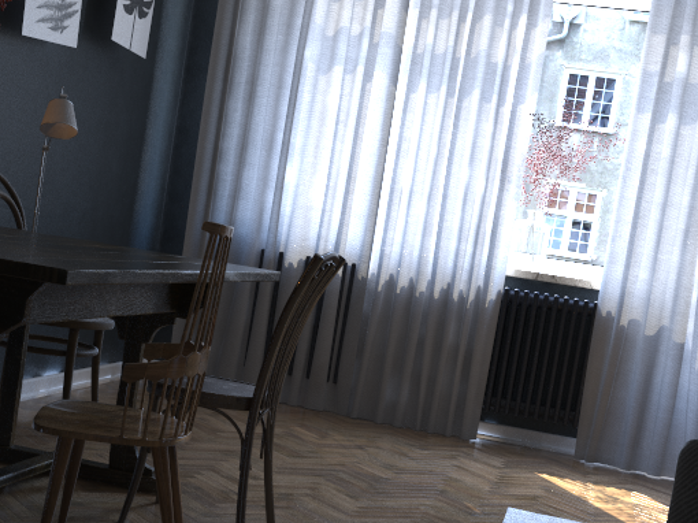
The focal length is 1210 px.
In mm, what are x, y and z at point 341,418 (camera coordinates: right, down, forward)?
(-37, 755, 5822)

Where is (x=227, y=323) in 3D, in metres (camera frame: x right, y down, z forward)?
(-0.61, 0.31, 6.03)

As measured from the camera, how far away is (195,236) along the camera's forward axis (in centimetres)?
606

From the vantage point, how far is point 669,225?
220 inches

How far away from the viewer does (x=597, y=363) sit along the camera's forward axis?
5678 millimetres

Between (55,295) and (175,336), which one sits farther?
(175,336)

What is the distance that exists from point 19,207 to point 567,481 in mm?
2486

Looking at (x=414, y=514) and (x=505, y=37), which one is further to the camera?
(x=505, y=37)

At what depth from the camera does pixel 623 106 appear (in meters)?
6.05

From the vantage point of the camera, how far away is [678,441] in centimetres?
559

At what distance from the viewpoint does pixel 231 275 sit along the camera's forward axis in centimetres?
329

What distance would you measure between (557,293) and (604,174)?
652mm

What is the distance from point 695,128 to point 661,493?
5.42 ft

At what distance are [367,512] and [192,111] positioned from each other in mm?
2983

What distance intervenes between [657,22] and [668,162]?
0.63 m

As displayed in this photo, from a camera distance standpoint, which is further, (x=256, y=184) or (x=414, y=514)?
(x=256, y=184)

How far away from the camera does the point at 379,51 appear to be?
593 centimetres

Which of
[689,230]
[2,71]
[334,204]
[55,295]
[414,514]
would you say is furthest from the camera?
[334,204]

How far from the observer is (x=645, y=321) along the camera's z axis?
5.60m

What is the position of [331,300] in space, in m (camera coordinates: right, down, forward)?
(-0.08, 0.19, 5.89)

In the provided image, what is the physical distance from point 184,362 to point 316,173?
346 centimetres

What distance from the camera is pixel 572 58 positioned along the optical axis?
610 cm

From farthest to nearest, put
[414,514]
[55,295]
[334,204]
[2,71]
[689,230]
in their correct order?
[334,204]
[689,230]
[2,71]
[414,514]
[55,295]
